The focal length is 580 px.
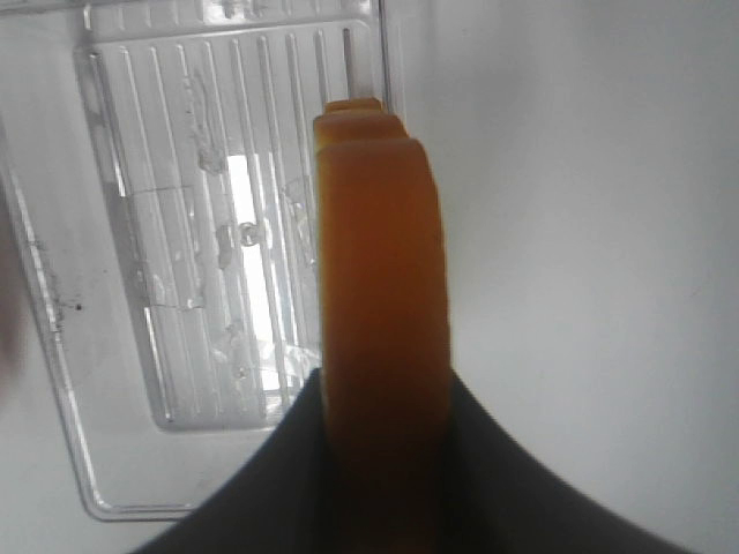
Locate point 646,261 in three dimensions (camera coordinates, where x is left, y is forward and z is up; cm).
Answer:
(-11.3, 23.9, -0.2)

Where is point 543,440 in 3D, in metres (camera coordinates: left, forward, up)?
(-0.079, 0.264, -0.084)

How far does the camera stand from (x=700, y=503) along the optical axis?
26.7 centimetres

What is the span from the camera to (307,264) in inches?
9.82

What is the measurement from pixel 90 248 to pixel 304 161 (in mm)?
103

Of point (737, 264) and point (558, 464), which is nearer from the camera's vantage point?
point (737, 264)

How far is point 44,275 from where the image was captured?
25.9cm

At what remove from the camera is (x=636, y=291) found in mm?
243

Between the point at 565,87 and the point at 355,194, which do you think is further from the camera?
the point at 565,87

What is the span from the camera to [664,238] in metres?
0.236

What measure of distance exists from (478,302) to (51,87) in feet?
0.646

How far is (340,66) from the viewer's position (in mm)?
225

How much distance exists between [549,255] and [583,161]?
0.040 meters

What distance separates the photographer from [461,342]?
25.4 cm

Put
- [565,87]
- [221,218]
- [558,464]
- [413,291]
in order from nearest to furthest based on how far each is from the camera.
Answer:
[413,291] → [565,87] → [221,218] → [558,464]

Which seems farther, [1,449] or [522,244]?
[1,449]

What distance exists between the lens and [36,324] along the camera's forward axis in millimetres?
266

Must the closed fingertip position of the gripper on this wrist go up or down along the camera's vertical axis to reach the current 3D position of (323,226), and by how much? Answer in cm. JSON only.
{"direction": "up", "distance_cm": 3.5}

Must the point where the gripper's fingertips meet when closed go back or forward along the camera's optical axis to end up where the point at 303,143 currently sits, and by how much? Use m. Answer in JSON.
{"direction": "forward", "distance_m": 0.114}

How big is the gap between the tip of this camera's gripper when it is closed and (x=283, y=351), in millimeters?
147

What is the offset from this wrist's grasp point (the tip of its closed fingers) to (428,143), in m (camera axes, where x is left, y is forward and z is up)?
(-0.023, 0.111, 0.076)

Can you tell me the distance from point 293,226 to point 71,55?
0.110 metres

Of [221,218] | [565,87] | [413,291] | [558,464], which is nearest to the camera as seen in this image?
[413,291]

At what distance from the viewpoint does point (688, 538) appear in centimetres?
27.2

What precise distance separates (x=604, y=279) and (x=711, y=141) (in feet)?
0.217

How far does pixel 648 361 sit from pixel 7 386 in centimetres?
29.3

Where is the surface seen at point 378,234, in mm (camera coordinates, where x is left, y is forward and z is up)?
(-1, 78, 3)
